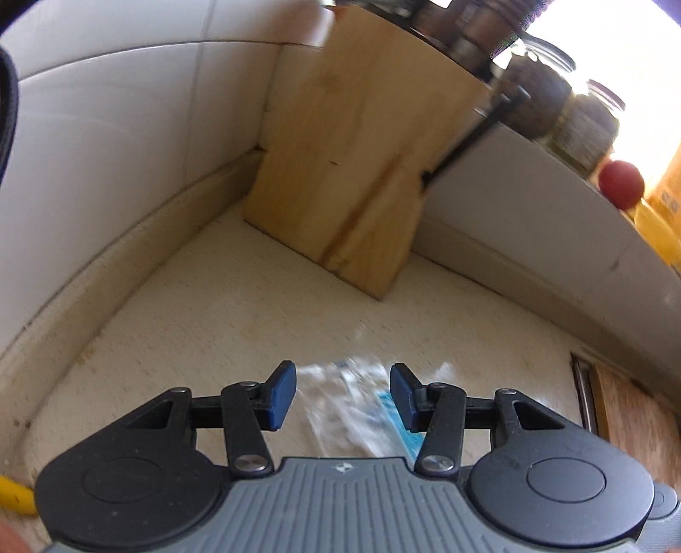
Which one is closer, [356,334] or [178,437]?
[178,437]

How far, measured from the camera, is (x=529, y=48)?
0.214 meters

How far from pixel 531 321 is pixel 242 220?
0.346m

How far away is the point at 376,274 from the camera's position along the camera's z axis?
26.6 cm

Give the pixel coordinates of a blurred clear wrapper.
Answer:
(353, 408)

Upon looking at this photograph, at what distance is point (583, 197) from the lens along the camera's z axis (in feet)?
0.858

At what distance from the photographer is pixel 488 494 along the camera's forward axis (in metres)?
0.047

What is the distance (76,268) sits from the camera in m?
0.148

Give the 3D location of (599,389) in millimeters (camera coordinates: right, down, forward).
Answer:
(291, 113, 261)

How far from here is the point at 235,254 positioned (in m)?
0.263

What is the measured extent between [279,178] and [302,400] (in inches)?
6.98

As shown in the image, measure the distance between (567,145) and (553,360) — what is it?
0.803 ft

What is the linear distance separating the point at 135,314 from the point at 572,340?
479 millimetres

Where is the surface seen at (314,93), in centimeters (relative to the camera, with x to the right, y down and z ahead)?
(-2.2, -14.3, 19.8)

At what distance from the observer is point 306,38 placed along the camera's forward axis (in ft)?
0.920

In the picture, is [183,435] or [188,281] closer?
[183,435]

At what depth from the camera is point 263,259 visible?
270 mm
